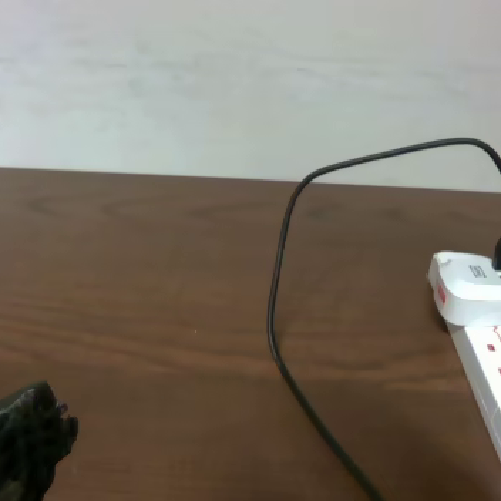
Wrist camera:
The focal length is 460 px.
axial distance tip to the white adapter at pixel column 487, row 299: 21 centimetres.
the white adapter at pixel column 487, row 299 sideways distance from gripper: 14 centimetres right.
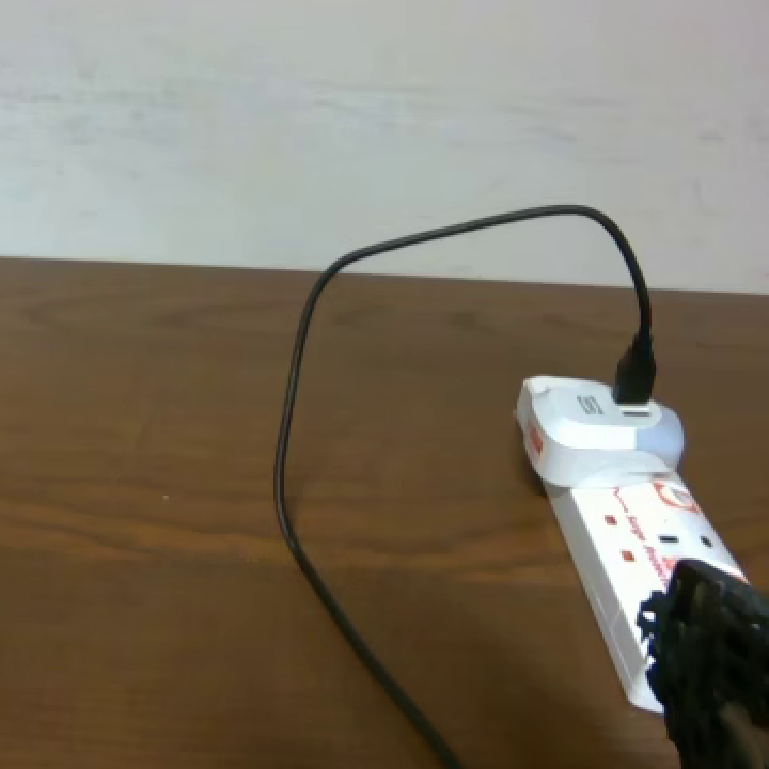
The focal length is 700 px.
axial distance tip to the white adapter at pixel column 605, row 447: 21 centimetres.
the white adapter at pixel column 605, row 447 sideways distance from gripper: 14 centimetres right.
